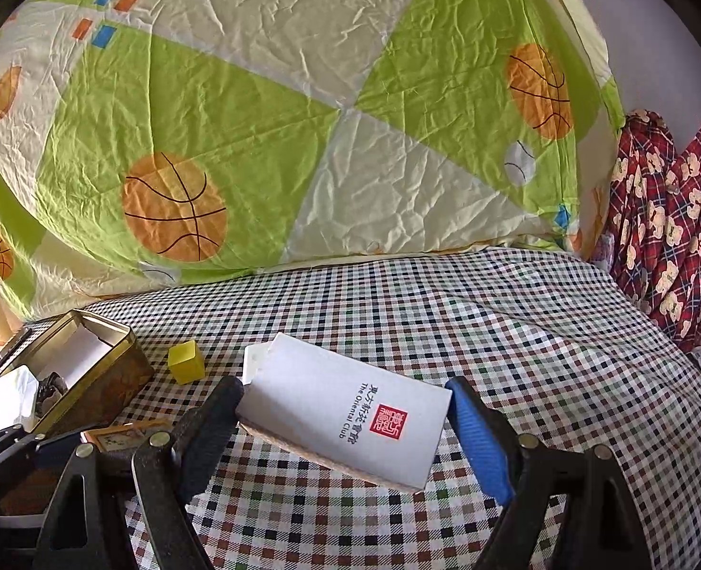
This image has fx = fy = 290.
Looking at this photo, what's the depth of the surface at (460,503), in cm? About 12.0 cm
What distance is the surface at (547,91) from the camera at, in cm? About 29.1 cm
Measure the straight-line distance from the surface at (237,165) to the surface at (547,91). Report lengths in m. About 0.455 m
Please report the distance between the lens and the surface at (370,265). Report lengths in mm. About 394 mm
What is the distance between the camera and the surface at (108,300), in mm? About 391 mm
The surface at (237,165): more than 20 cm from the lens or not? Yep
